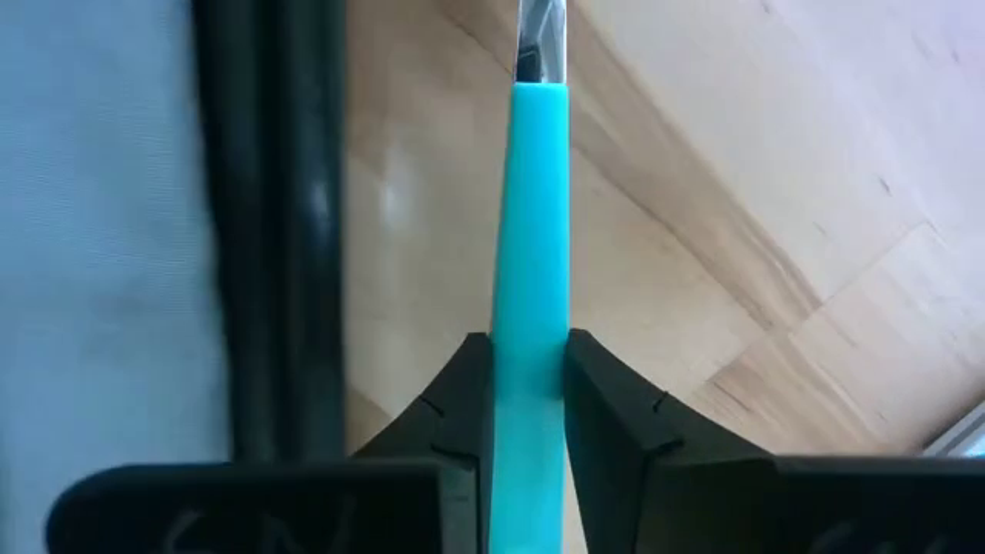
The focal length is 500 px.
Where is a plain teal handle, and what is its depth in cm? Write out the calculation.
Position in the image: (531, 256)
Edge pixels: (493, 318), (568, 319)
Span in pixels = √((568 - 493)² + (319 - 318)²) = 75 px
Real span ≈ 1.4 cm
Depth = focal length · real span / span in pixels = 500 · 1.4 / 75 = 9.3 cm
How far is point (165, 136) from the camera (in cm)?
10.2
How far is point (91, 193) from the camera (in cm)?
10.4
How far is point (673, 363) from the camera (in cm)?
13.2
